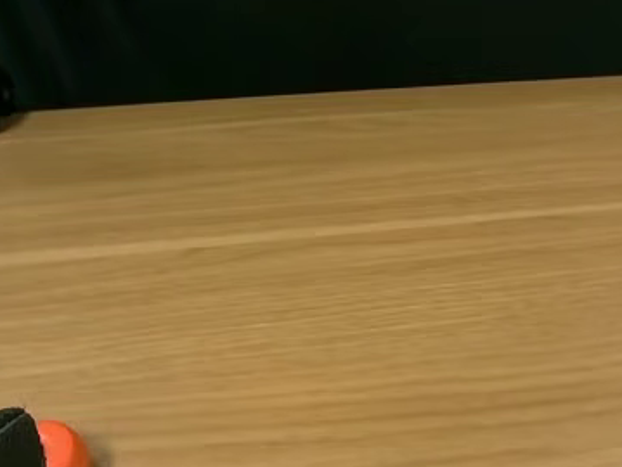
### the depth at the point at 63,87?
The camera is 71.2 cm from the point at 63,87.

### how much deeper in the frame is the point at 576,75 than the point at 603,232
Close to 32.8 cm.

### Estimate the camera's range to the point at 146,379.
Maybe 32.5 cm.

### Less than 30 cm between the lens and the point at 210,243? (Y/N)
N

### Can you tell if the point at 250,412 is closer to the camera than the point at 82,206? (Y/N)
Y

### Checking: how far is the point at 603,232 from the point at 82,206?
My estimate is 34.0 cm.

